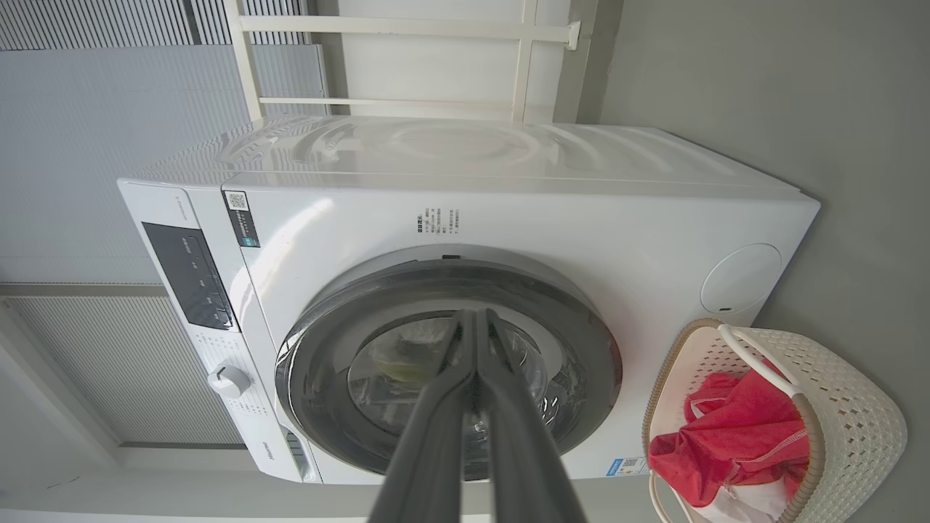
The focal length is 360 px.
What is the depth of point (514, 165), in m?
0.441
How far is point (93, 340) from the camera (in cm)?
132.8
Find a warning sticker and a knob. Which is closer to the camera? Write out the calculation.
Warning sticker: at (437, 220), depth ~ 37.1 cm
Knob: at (227, 380), depth ~ 49.6 cm
Depths: 37.1 < 49.6
Answer: warning sticker
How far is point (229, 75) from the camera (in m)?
0.925
